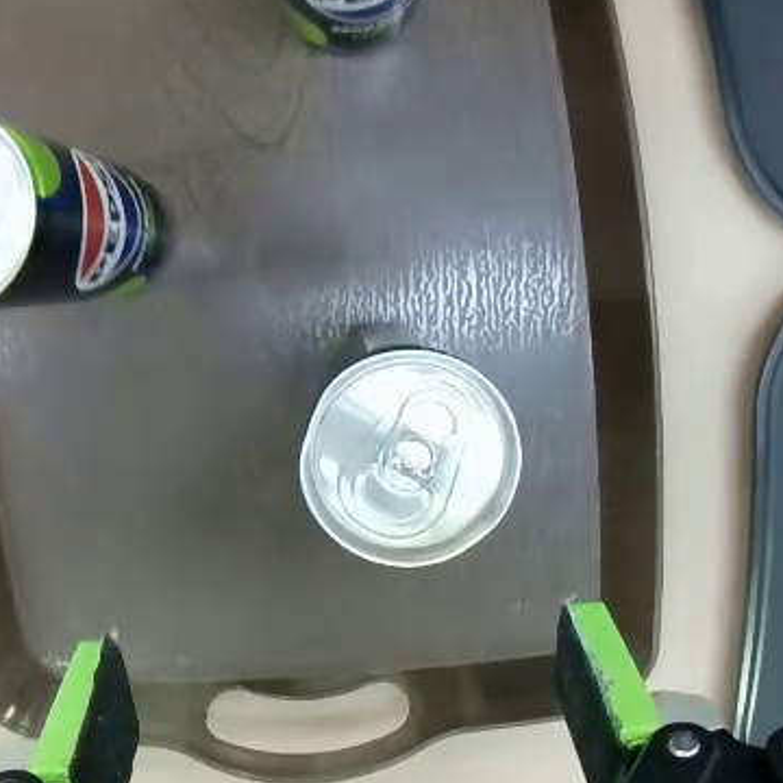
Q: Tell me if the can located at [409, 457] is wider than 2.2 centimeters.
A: Yes
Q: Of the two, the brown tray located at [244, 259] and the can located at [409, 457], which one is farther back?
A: The brown tray
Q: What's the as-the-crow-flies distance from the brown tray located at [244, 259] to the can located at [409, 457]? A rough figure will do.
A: 14 centimeters
